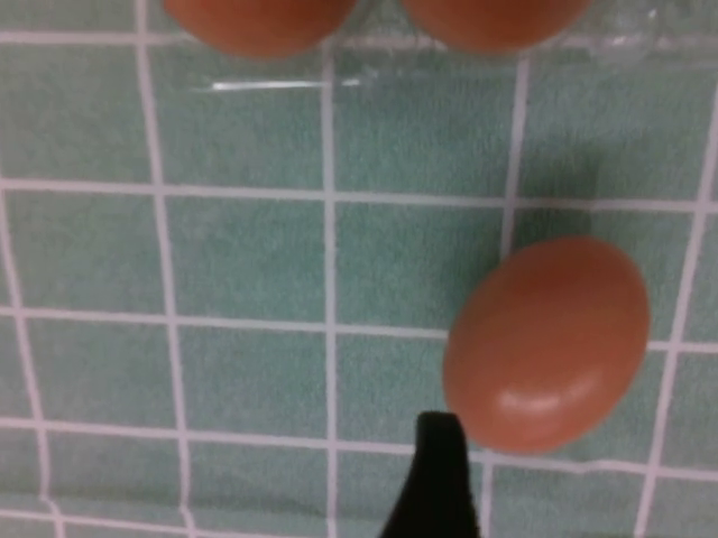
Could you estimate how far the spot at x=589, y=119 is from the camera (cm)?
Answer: about 19.1 cm
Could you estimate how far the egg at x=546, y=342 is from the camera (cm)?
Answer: about 16.9 cm
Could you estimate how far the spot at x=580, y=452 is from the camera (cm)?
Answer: about 23.1 cm
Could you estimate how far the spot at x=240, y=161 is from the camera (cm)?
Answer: about 20.8 cm
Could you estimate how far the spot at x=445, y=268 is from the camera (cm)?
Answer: about 21.3 cm
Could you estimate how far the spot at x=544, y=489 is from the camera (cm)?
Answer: about 23.9 cm
